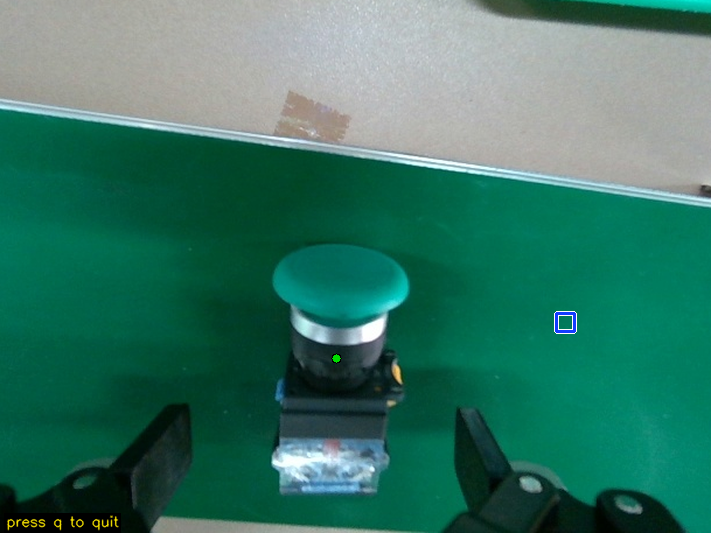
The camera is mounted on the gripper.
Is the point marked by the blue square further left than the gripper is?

no

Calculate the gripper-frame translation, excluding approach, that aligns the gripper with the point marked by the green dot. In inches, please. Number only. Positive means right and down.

0.2, -1.3

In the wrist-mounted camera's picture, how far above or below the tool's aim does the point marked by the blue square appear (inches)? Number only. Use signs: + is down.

-1.4

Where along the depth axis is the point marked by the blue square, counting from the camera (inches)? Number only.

6.2

